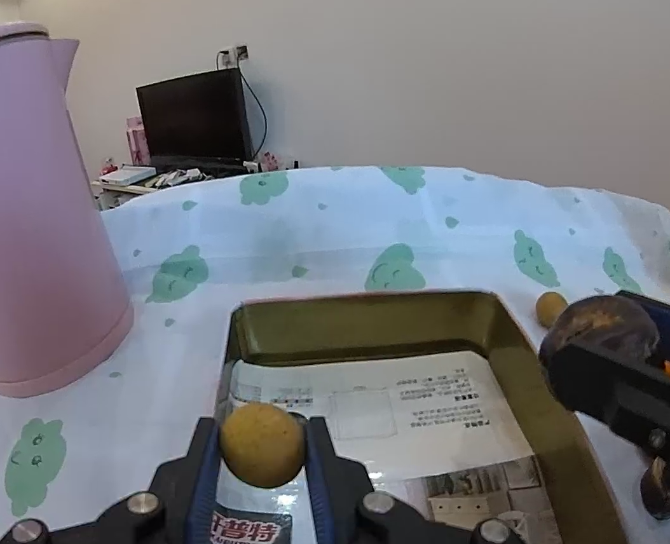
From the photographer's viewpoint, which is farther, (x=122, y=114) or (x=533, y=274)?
(x=122, y=114)

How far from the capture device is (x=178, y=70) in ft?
5.787

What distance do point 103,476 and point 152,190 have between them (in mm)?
1812

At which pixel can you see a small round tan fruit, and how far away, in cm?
(262, 444), 9.7 cm

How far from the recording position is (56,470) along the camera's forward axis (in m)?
0.138

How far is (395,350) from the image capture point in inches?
8.93

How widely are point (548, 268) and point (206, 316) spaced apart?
1.014 ft

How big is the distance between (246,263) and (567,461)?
0.266 meters

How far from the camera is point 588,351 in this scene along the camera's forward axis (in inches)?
3.26

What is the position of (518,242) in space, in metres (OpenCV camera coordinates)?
(0.178, -0.033, 0.347)

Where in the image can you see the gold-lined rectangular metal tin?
[553,405]

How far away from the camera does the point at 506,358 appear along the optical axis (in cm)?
19.5

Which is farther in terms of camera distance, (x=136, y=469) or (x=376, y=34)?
(x=376, y=34)

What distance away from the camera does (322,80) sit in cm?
143.0

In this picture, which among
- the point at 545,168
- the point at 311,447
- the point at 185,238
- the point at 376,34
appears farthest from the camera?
the point at 376,34

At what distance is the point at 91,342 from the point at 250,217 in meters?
0.168

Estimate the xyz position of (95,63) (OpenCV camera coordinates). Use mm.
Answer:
(-1549, -1557, 2061)

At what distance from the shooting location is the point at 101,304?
21.9cm

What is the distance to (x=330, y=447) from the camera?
0.096 m
